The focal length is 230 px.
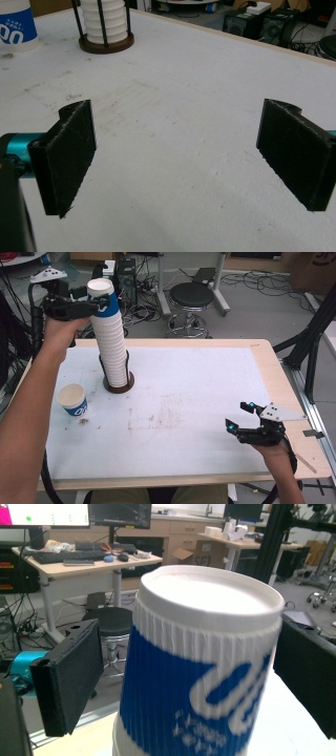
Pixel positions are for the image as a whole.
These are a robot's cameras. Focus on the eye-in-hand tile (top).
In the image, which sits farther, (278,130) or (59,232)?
(59,232)

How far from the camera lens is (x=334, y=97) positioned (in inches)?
12.34

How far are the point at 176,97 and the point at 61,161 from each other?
24.2cm

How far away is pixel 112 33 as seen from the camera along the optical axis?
16.03 inches

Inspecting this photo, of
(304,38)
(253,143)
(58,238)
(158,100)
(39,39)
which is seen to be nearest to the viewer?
(58,238)

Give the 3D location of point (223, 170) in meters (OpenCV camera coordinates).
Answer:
(0.053, 0.042, 0.219)

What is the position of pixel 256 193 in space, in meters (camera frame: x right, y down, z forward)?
(0.077, 0.059, 0.201)

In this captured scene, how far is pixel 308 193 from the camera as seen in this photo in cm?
8.0

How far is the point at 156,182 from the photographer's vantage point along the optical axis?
208mm

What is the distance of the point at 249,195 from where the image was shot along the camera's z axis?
0.199 metres

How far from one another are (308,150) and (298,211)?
0.138 m

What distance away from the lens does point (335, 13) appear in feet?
4.693

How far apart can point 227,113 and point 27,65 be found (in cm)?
33.8

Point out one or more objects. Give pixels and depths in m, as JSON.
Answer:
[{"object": "single blue-and-white cup", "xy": [10, 24], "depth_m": 0.385}]

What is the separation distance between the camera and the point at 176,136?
0.825 ft

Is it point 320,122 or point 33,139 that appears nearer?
point 33,139

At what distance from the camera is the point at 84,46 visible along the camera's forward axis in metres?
0.413

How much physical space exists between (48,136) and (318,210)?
95mm
